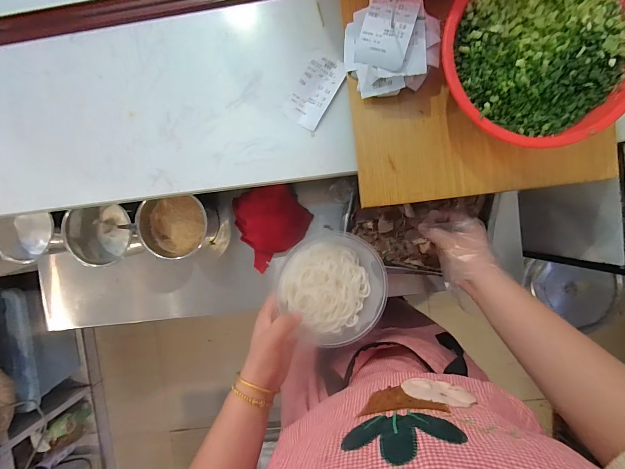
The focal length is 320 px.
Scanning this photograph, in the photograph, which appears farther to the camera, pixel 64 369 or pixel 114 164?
pixel 64 369

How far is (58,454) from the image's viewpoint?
1.175 m

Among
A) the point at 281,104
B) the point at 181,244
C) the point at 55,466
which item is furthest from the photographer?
the point at 55,466

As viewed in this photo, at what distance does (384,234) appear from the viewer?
0.561 m

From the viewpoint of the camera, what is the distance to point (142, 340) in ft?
4.393

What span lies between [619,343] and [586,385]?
4.235 feet

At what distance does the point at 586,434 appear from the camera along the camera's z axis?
0.330 metres

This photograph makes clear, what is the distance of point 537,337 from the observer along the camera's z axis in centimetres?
36.6

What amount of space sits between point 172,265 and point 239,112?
0.305 m

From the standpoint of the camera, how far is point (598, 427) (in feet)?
1.053

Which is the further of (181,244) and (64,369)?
(64,369)

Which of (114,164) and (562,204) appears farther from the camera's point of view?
(562,204)

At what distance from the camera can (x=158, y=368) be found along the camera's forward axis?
134.9 centimetres

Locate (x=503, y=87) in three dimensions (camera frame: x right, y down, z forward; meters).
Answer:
(0.207, -0.159, 0.350)

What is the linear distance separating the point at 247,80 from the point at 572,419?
0.560m

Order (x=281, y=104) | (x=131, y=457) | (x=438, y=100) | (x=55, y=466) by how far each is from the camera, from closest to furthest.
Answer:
(x=438, y=100) < (x=281, y=104) < (x=55, y=466) < (x=131, y=457)

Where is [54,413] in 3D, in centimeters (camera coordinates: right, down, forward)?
(-88.7, 61.5, 111.1)

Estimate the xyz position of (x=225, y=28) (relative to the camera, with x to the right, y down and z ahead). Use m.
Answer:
(-0.119, -0.283, 0.442)

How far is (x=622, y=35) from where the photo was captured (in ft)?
1.070

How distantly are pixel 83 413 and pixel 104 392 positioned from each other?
0.100 meters

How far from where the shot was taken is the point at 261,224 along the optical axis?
1.736ft

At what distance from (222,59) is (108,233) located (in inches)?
14.21

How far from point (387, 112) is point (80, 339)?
4.737 ft
